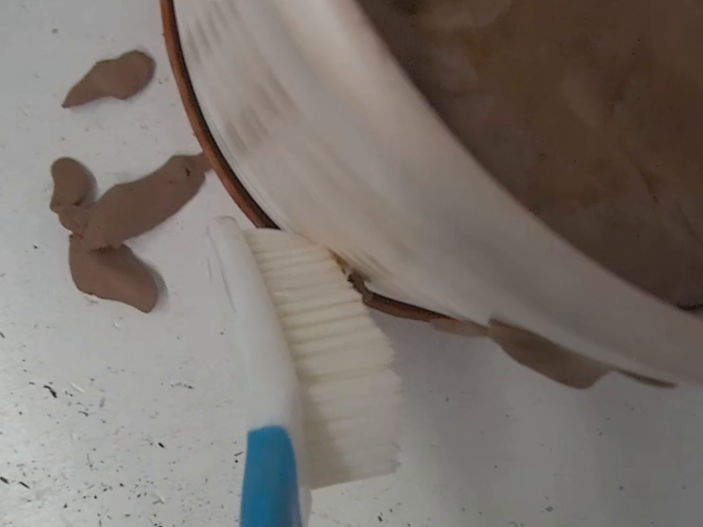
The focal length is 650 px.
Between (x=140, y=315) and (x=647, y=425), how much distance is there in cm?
21.5

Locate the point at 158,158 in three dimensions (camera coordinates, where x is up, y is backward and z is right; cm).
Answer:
(3.5, -23.1, -7.0)

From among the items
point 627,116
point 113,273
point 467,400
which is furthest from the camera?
point 467,400

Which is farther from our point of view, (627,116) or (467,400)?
(467,400)

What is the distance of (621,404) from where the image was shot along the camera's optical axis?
29.7 centimetres

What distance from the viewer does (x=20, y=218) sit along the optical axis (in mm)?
216

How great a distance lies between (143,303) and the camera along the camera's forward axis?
9.02 inches

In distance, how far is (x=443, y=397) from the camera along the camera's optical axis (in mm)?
271

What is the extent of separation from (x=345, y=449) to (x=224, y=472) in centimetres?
13.5

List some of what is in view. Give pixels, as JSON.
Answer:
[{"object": "white bristles", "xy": [330, 348]}]

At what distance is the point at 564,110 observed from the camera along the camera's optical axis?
136 millimetres

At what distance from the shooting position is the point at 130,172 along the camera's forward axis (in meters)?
0.228

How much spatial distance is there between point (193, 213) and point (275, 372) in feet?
0.429

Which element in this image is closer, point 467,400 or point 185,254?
point 185,254

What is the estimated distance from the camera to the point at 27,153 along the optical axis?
0.216 m

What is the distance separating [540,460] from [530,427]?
14mm

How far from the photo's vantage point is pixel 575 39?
0.448 feet

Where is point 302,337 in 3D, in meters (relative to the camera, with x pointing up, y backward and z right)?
(-0.014, -0.130, -0.010)
